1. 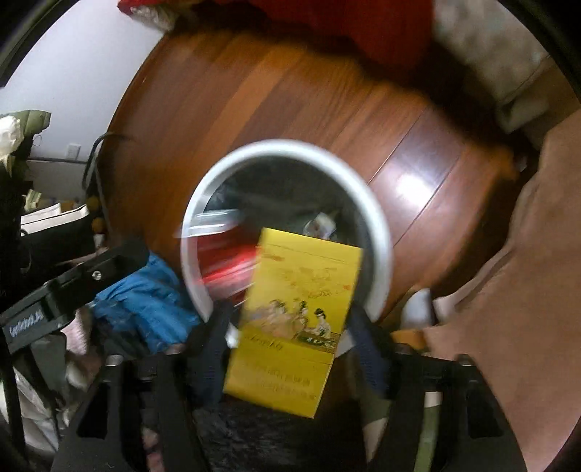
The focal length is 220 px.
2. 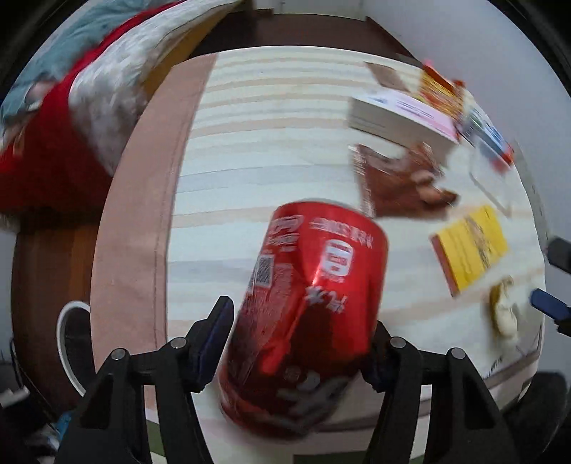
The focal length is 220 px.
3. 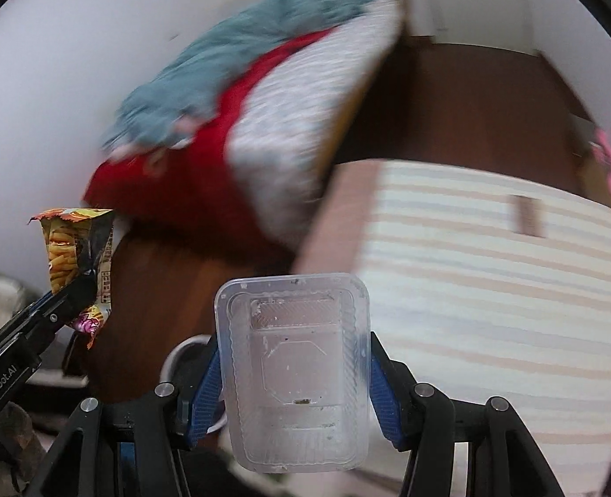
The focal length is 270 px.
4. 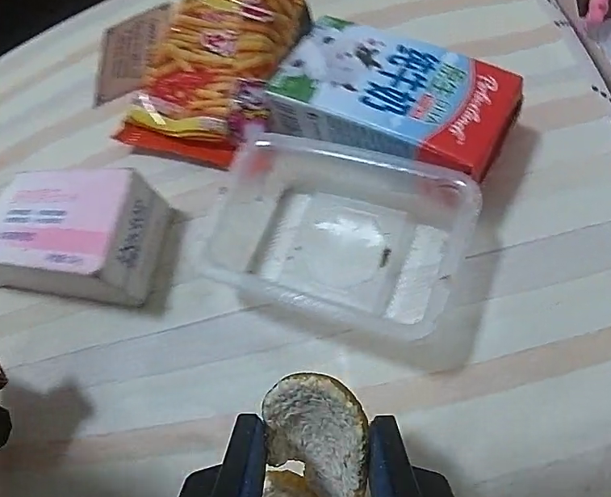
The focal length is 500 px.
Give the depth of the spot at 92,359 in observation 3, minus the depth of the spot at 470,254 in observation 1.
807 mm
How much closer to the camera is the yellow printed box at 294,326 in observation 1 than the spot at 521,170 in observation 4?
67 mm
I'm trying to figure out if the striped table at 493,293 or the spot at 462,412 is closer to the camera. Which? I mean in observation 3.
the spot at 462,412
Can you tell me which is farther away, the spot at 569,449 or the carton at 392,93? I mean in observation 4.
the carton at 392,93
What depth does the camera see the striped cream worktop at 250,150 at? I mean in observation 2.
around 177 mm
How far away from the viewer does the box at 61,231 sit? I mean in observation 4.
around 185 mm
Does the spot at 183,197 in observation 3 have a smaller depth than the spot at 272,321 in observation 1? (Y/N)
N
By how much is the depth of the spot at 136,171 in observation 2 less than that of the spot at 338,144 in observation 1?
279 mm
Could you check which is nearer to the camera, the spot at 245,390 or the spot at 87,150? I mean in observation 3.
the spot at 245,390
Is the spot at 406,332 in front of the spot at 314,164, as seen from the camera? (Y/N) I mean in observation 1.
N
